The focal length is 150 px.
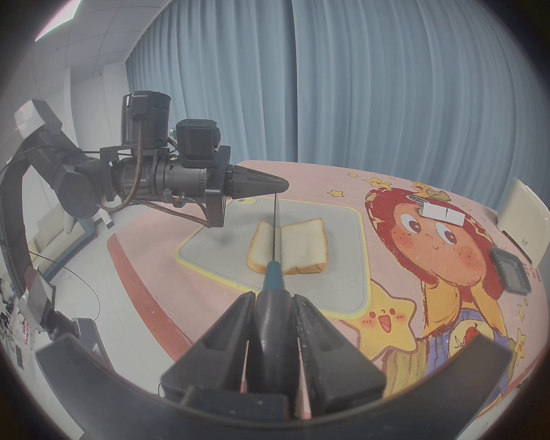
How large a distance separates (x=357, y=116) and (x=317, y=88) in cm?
27.4

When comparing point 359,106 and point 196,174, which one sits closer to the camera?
point 196,174

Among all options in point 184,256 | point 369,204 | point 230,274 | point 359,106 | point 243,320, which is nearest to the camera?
point 243,320

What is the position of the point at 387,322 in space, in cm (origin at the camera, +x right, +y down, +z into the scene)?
(10.5, 9.6, 10.1)

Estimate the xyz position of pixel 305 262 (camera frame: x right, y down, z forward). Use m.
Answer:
(0.033, 0.047, 0.159)

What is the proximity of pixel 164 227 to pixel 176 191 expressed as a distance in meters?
0.16

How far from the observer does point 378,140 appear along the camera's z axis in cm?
66.5

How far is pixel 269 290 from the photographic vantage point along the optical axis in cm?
7.7

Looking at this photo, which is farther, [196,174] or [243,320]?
[196,174]

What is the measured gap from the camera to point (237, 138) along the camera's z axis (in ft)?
3.72

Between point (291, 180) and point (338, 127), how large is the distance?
65.1 cm

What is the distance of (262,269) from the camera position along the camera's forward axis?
15.7 cm

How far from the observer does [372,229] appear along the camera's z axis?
210mm

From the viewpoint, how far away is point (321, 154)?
2.888ft

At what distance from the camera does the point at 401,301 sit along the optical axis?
11.5cm

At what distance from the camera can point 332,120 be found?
72.5 cm

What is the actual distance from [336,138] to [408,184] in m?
0.57
